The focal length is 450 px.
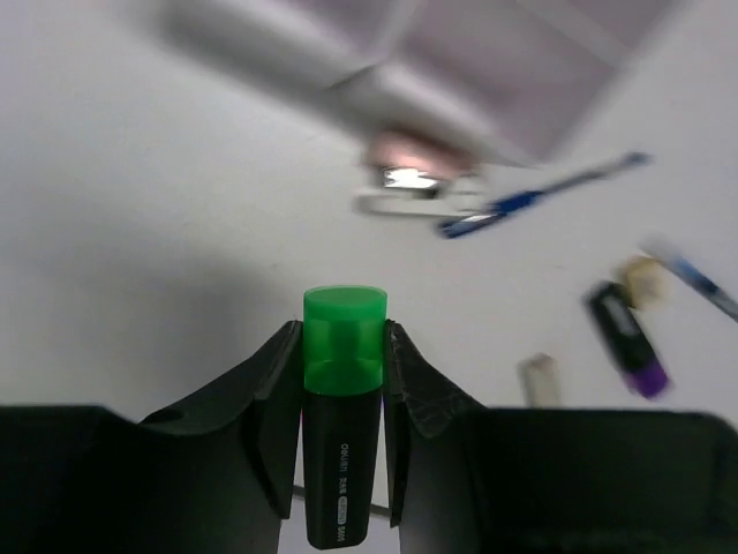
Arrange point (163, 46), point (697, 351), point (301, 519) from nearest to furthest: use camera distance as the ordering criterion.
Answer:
point (163, 46)
point (301, 519)
point (697, 351)

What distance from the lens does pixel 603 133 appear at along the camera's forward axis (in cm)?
29.9

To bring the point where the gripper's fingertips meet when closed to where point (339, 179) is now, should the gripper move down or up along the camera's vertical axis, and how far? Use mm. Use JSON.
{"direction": "up", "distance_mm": 76}

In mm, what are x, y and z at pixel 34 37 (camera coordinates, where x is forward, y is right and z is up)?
(215, -156, 117)

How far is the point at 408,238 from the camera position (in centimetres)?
28.5

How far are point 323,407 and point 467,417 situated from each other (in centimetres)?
10.4

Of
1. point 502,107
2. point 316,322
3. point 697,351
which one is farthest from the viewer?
point 697,351

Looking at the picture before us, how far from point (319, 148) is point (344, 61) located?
4.8 cm

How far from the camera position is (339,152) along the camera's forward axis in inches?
10.31

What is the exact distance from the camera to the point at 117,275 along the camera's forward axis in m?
0.250

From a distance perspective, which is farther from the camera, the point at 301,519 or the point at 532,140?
the point at 301,519

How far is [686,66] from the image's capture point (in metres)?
0.302

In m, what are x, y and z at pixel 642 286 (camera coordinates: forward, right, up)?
(0.324, 0.204, -0.004)

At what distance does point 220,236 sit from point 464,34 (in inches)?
6.48

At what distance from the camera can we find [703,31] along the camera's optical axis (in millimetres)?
298

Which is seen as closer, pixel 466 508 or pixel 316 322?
pixel 466 508

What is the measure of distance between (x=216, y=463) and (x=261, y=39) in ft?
0.775

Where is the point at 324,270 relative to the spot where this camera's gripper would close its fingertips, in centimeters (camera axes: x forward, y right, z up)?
(12.8, -1.6, 2.3)

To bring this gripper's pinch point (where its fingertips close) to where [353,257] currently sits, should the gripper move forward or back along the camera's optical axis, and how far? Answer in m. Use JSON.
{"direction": "forward", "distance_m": 0.130}

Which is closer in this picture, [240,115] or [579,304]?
[240,115]

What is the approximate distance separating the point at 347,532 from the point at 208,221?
176mm

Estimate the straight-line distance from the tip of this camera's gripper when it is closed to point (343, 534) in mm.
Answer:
69

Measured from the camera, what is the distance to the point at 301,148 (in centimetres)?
25.6

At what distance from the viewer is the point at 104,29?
22.0 cm

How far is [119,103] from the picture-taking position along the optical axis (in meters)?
0.230

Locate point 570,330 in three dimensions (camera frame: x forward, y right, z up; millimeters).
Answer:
(333, 155, -36)

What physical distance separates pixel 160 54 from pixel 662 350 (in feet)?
1.333
